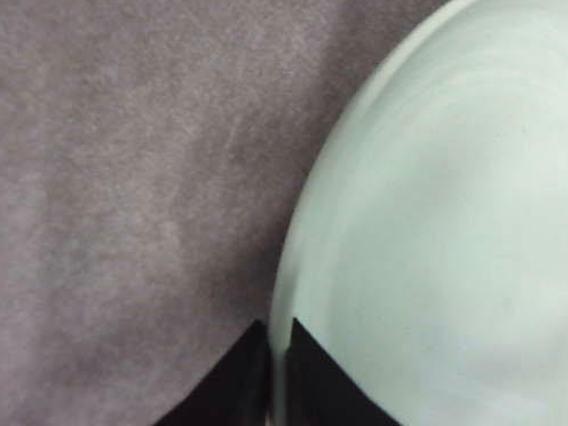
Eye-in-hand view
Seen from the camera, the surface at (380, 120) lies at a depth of 138 millimetres.
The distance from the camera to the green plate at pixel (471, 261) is 162 millimetres.
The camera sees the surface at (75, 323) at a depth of 168 millimetres.
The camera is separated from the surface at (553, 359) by 181 millimetres.
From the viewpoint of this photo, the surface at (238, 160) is 180 millimetres away.
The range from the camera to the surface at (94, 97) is 167 millimetres.
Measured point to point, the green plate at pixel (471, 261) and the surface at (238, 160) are 83 millimetres apart.
